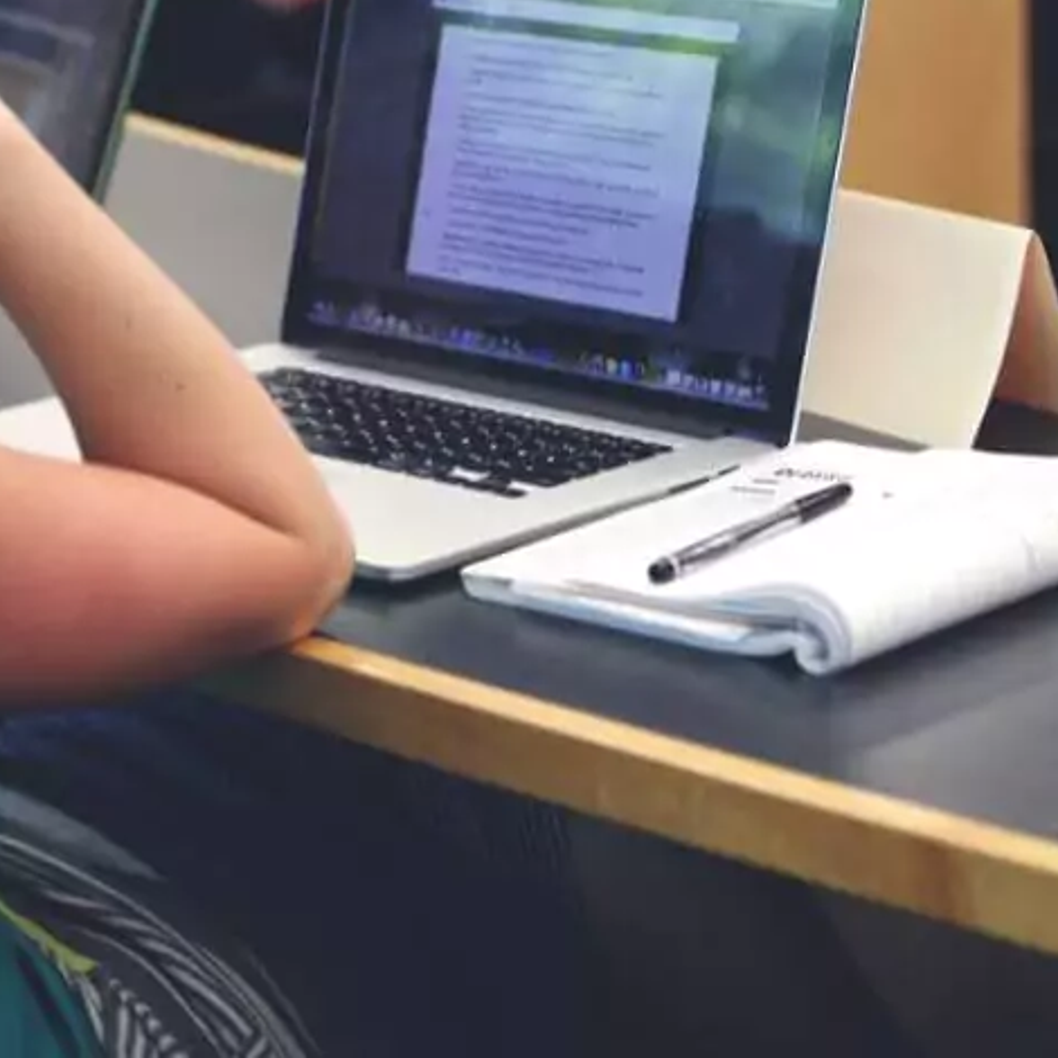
Operator: At what distance from the camera does the beige paper card located at (937,325) appear? Roughly is fine.
Robot: From where the picture was taken, the beige paper card located at (937,325) is about 6 feet away.
Operator: At what distance from the camera does the notebook located at (861,550) appear? Roughly is fine.
Robot: From where the picture was taken, the notebook located at (861,550) is about 5 feet away.
Operator: At what distance from the camera does the black pen located at (748,532) appear? Roughly is fine.
Robot: From where the picture was taken, the black pen located at (748,532) is about 5 feet away.
Operator: At what distance from the camera does the spot at (482,602) appear? Roughly is fine.
Robot: From where the picture was taken, the spot at (482,602) is about 5 feet away.
Operator: At what distance from the camera does the spot at (604,752) appear? Roughly is fine.
Robot: From where the picture was taken, the spot at (604,752) is about 5 feet away.
Operator: At what distance from the camera does the spot at (43,100) appear? Roughly is fine.
Robot: From where the picture was taken, the spot at (43,100) is about 7 feet away.
